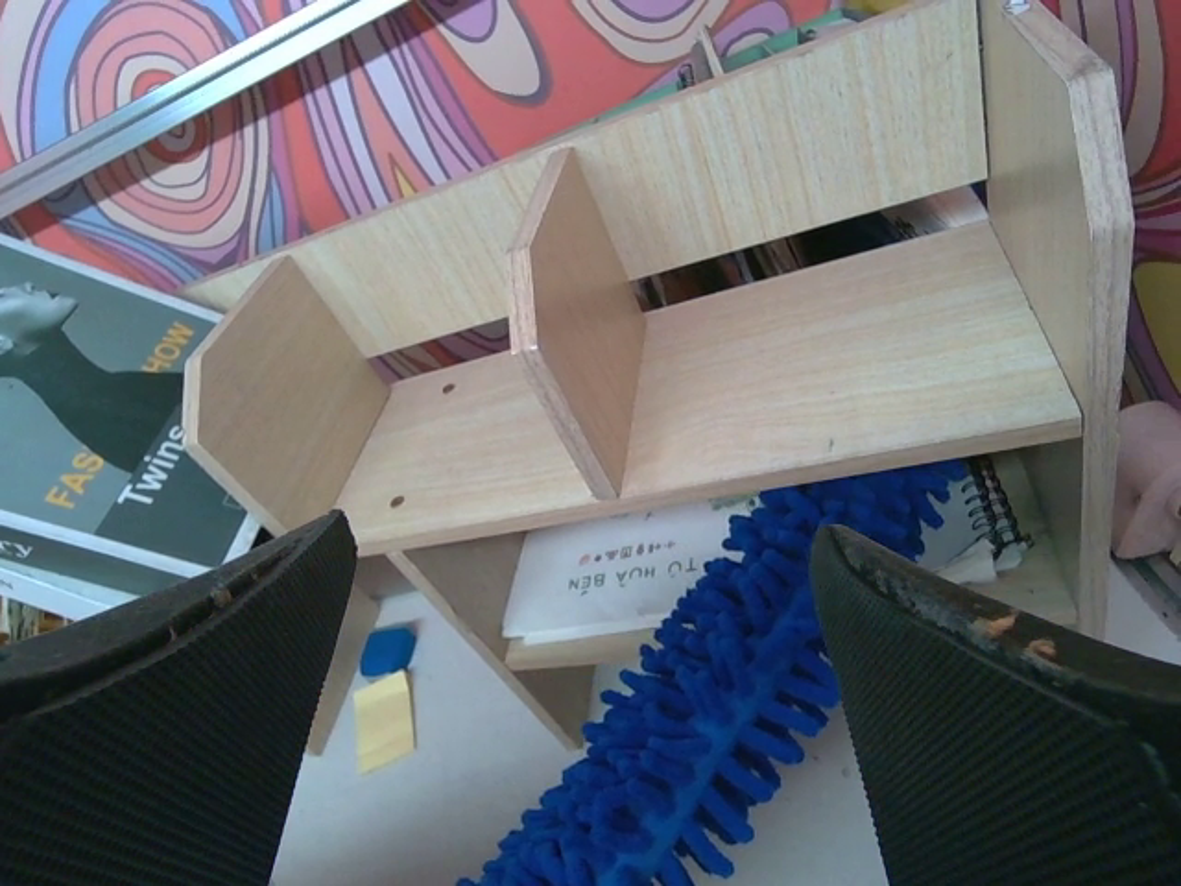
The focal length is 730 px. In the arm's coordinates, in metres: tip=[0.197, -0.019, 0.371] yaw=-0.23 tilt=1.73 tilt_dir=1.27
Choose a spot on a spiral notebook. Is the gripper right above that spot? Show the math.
Spiral notebook: pixel (600, 576)
Going straight down, the gripper lands at: (740, 786)
Error right in the image ≈ -0.089 m
Error up in the image ≈ 0.194 m
Image right, in the arm's axes = (cos(yaw), sin(yaw)) = (cos(-0.23), sin(-0.23)) = (0.974, -0.228)
Image up, in the arm's axes = (-sin(yaw), cos(yaw)) = (0.228, 0.974)
Move = error right · image right + error up · image up = -0.089 · (0.974, -0.228) + 0.194 · (0.228, 0.974) = (-0.042, 0.209) m
Target = tip + move = (0.197, -0.019) + (-0.042, 0.209) = (0.155, 0.190) m
Length of the move = √((-0.042)² + 0.209²) = 0.213 m
Lined up (within 0.02 m)? 0.213 ≥ 0.02, so no
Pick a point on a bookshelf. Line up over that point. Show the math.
Bookshelf: pixel (969, 340)
Going straight down, the gripper lands at: (740, 786)
Error right in the image ≈ 0.128 m
Error up in the image ≈ 0.164 m
Image right, in the arm's axes = (cos(yaw), sin(yaw)) = (cos(-0.23), sin(-0.23)) = (0.974, -0.228)
Image up, in the arm's axes = (-sin(yaw), cos(yaw)) = (0.228, 0.974)
Move = error right · image right + error up · image up = 0.128 · (0.974, -0.228) + 0.164 · (0.228, 0.974) = (0.162, 0.131) m
Target = tip + move = (0.197, -0.019) + (0.162, 0.131) = (0.359, 0.112) m
Length of the move = √(0.162² + 0.131²) = 0.208 m
Lined up before moving (within 0.02 m)? 0.208 ≥ 0.02, so no
